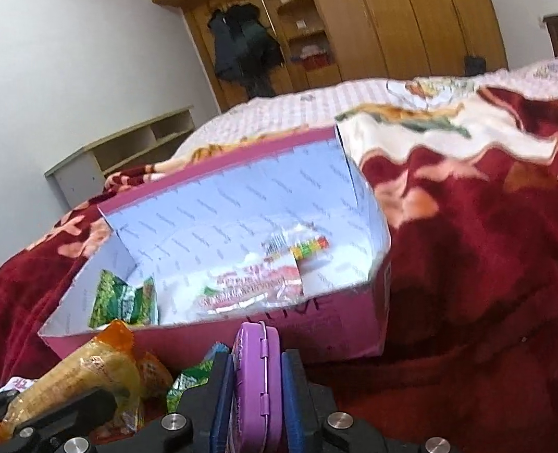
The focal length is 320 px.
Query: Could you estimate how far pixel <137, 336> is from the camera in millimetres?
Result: 174 millimetres.
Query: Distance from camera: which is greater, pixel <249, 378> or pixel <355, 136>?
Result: Pixel <355, 136>.
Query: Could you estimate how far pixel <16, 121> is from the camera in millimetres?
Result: 1233 millimetres.
